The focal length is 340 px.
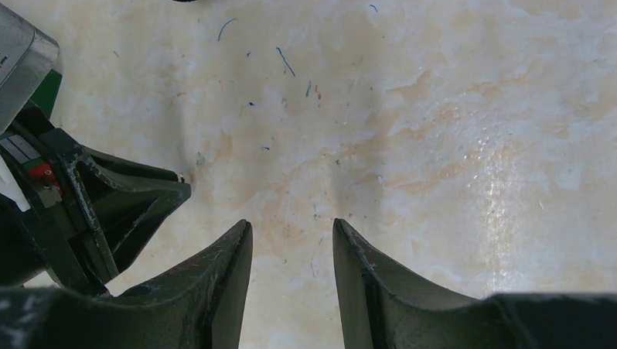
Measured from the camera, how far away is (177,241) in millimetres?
277

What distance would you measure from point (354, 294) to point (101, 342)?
6.8cm

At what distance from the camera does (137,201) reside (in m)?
0.204

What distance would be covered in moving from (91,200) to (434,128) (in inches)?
7.77

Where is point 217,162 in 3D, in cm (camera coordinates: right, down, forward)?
(-7.0, -0.9, 25.7)

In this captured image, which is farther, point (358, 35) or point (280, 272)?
point (280, 272)

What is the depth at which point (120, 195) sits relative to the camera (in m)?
0.185

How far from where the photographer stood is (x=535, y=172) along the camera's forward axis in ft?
0.640

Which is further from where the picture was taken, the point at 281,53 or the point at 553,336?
the point at 281,53

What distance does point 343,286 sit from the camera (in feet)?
0.372

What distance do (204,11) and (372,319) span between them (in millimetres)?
250

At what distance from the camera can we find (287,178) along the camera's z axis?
0.242 meters

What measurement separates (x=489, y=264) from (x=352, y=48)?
0.161 metres

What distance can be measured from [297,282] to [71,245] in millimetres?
146

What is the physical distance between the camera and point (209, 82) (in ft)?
0.827

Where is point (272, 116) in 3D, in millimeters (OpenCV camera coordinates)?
(-26, -41, 240)

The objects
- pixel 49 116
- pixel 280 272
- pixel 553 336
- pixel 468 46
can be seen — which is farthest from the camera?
pixel 49 116

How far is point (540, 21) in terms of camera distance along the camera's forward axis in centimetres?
18.7

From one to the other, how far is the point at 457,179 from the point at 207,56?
7.72 inches

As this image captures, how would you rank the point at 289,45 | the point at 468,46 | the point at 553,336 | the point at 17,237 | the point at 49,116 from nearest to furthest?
1. the point at 553,336
2. the point at 17,237
3. the point at 468,46
4. the point at 289,45
5. the point at 49,116

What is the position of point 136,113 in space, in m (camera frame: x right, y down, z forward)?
(-0.144, -0.051, 0.276)

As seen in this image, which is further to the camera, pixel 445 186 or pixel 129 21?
pixel 129 21

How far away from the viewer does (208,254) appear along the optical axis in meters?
0.098
